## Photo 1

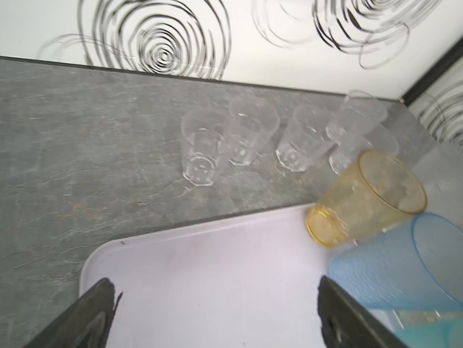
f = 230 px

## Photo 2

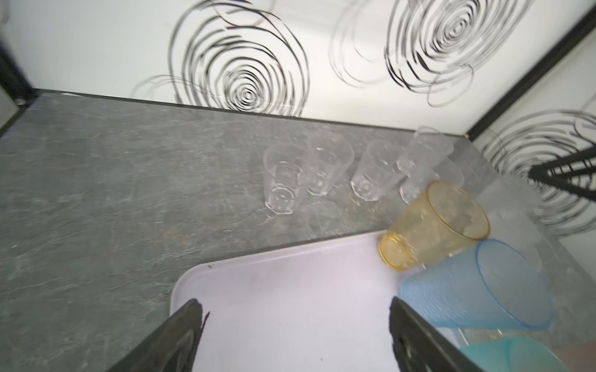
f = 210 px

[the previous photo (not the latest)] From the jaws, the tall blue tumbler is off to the right as seen in the photo.
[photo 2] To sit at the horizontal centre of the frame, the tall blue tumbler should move left.
